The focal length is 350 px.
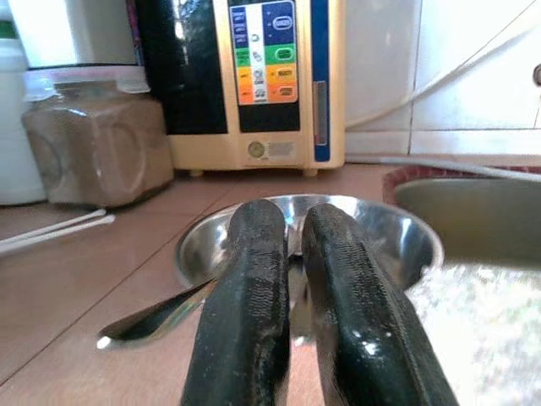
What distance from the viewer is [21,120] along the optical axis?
0.337 m

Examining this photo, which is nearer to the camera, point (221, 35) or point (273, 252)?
point (273, 252)

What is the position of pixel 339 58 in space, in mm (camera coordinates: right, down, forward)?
(71, -153, 361)

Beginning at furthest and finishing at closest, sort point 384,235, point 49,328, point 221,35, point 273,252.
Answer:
1. point 221,35
2. point 384,235
3. point 49,328
4. point 273,252

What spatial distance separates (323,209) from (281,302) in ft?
0.134

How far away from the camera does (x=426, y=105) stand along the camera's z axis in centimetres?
49.5

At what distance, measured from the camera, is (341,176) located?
1.416 ft

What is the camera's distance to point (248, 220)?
8.7cm

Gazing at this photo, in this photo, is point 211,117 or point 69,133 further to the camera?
point 211,117

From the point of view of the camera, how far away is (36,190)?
38.5 cm

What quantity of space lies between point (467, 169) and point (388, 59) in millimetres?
192

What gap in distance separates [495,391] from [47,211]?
41.4 centimetres

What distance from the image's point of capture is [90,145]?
0.325 metres

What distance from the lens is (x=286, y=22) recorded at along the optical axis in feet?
1.138

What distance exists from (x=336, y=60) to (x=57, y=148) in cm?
29.6

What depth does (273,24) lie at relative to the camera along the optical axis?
1.146ft

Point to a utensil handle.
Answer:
(156, 318)

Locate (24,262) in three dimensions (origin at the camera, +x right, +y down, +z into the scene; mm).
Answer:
(-201, 49, 273)
